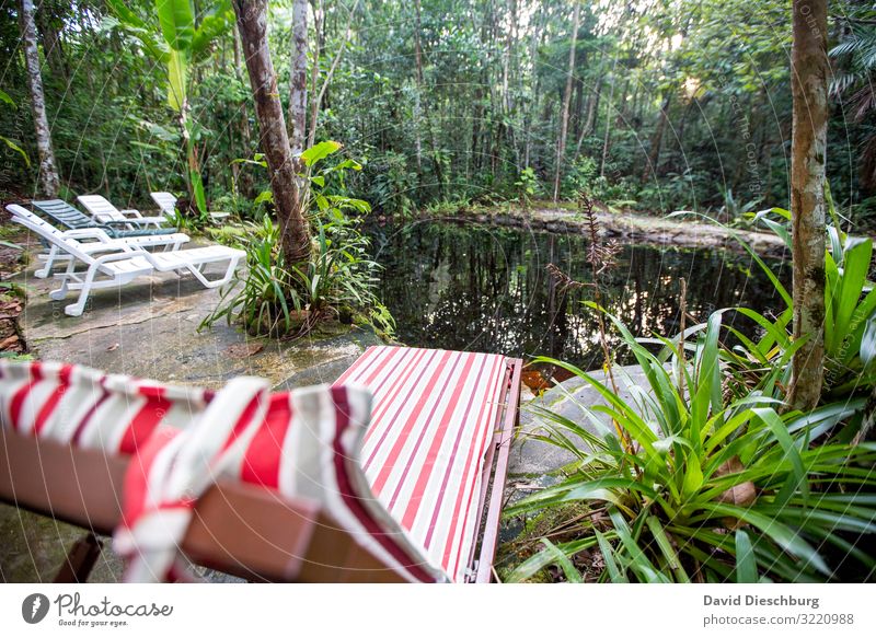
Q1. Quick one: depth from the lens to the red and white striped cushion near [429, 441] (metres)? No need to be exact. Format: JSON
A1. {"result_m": 1.4}

